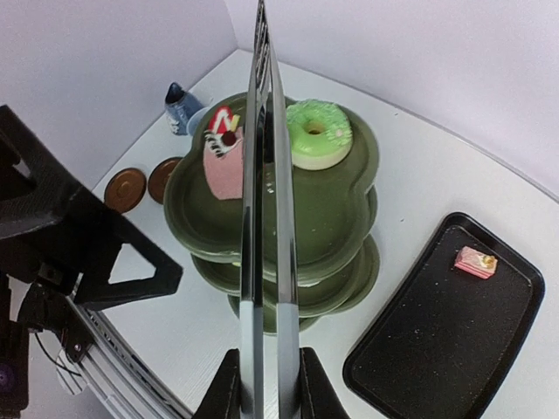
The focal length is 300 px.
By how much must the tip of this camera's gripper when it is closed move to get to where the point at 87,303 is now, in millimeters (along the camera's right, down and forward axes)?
(-111, 4, 58)

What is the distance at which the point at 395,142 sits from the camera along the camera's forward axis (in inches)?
21.79

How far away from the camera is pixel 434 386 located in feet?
1.174

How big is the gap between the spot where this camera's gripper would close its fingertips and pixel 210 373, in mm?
403

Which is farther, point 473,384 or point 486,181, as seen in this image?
point 486,181

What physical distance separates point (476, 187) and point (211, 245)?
50.8 centimetres

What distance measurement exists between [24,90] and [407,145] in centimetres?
74.8

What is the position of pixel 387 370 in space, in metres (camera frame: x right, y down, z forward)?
(0.171, 0.241, 0.385)

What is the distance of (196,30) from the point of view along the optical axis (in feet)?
2.100

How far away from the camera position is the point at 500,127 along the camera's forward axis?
0.457 metres

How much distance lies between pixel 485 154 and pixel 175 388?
73.4 cm

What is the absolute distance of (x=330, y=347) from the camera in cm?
41.6

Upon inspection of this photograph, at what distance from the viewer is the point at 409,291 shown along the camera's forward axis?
431 mm

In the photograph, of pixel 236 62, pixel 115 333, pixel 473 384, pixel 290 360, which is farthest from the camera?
pixel 236 62

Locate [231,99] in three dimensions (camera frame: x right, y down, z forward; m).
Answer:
(-0.045, -0.118, 0.304)

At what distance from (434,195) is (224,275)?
39.4 centimetres

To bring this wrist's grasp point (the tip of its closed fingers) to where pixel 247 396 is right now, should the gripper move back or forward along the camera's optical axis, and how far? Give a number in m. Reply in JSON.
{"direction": "back", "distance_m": 0.022}

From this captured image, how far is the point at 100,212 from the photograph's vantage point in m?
0.174

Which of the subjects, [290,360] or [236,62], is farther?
[236,62]

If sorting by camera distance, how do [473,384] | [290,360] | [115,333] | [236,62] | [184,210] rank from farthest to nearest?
1. [236,62]
2. [115,333]
3. [473,384]
4. [184,210]
5. [290,360]

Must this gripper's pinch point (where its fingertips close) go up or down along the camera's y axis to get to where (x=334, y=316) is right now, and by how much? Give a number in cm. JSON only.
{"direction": "down", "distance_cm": 11.2}

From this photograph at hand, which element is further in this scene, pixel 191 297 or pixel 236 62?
pixel 236 62

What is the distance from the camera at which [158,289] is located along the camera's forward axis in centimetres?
14.2

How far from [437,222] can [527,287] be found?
219 millimetres

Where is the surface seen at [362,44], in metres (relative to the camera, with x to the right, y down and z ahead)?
(0.184, -0.340, 0.534)

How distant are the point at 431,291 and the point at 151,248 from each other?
43.2cm

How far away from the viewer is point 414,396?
358 mm
